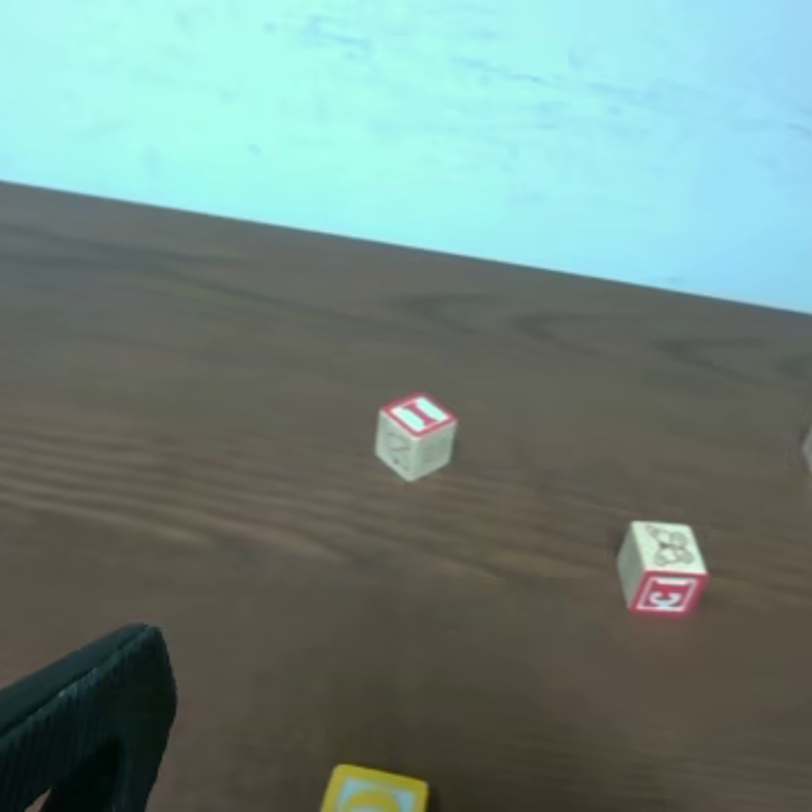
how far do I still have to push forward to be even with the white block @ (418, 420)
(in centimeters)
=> Close to 26.6 cm.
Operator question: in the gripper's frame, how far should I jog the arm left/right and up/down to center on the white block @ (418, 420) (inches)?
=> Go 1.7 in to the left and 4.0 in down.
